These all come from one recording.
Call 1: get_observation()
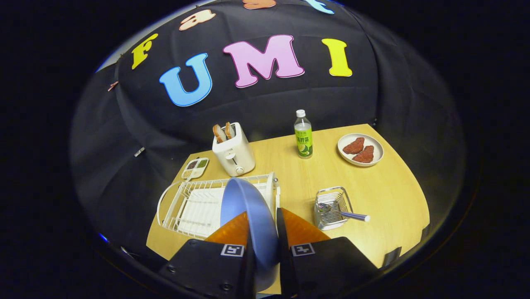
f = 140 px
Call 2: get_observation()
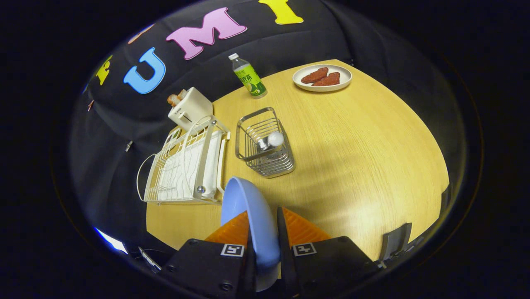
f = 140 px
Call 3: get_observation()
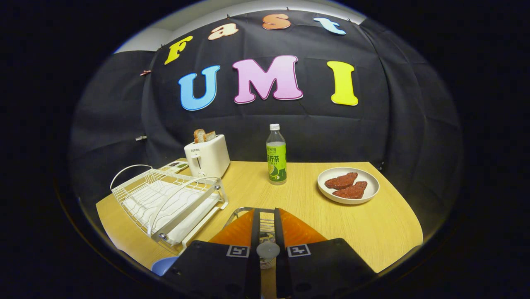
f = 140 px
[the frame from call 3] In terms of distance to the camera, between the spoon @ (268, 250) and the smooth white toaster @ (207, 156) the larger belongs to the smooth white toaster.
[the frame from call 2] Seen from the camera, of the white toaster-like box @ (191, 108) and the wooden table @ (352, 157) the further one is the white toaster-like box.
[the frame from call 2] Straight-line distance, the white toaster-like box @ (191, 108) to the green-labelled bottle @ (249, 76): 241 mm.
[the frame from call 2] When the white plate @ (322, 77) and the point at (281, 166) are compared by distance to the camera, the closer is the point at (281, 166).
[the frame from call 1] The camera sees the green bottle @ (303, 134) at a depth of 447 mm.
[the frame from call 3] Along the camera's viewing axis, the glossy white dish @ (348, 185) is 351 mm out.
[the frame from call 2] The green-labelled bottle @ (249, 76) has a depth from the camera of 362 mm.
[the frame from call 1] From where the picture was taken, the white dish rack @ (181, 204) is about 447 mm away.
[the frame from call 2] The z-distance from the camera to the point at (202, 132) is 480 mm.
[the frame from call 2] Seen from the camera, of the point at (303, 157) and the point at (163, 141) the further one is the point at (163, 141).
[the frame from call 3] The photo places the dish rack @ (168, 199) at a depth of 327 mm.
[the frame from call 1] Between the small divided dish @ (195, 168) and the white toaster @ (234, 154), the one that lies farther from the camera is the small divided dish.
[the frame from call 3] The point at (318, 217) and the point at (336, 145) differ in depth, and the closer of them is the point at (318, 217).
